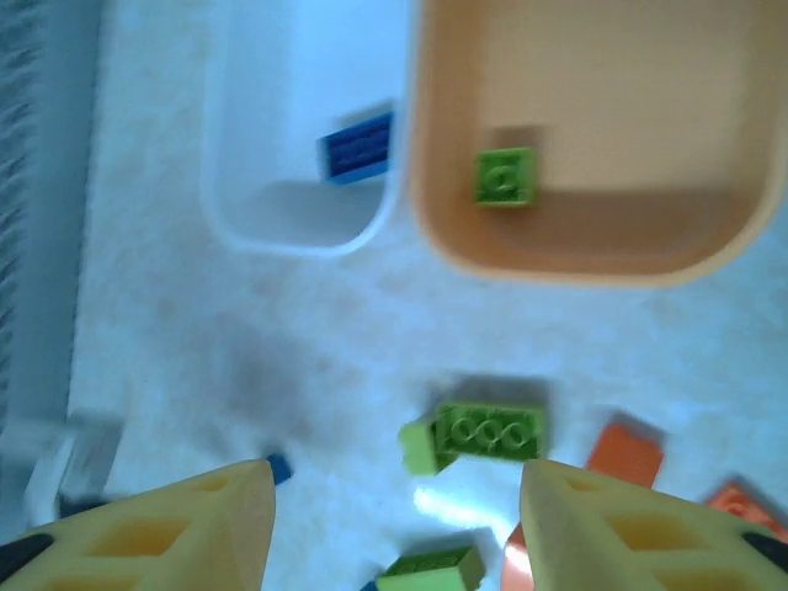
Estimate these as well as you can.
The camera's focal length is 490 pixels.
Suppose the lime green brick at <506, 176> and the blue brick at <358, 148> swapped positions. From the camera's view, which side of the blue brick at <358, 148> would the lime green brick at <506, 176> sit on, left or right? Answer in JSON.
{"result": "left"}

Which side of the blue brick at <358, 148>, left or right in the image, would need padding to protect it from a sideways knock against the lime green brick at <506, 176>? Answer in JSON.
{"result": "right"}

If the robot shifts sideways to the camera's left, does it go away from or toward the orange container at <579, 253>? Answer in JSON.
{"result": "away from"}

